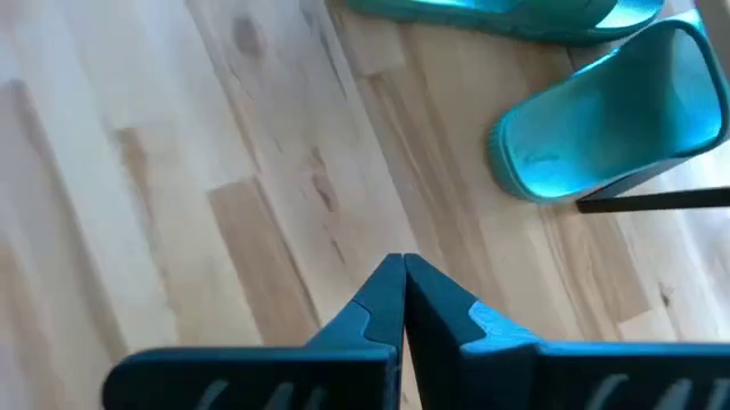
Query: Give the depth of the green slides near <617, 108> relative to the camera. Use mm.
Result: 284
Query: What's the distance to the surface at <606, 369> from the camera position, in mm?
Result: 35
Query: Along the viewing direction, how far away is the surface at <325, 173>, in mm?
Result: 280
